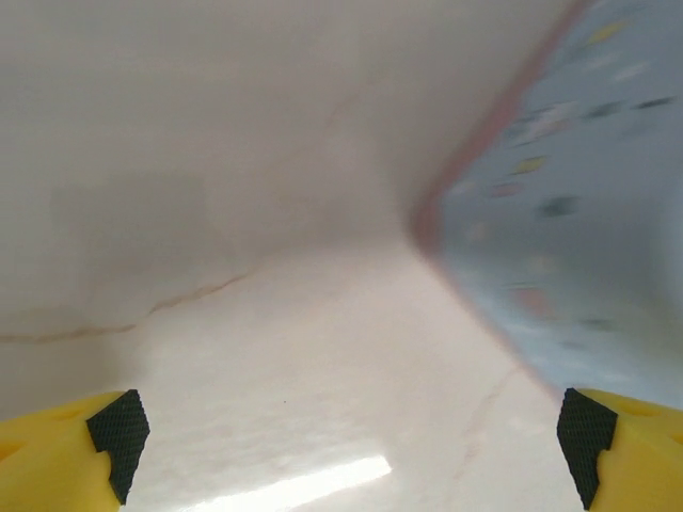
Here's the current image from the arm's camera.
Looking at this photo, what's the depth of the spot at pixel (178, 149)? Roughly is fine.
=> 10 cm
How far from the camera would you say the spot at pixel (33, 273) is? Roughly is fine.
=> 9 cm
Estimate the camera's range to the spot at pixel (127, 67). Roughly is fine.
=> 10 cm
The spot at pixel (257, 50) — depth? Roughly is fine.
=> 11 cm
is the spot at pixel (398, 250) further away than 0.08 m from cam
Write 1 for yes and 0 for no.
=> 1
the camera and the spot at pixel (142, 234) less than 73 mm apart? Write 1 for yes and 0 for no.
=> 0
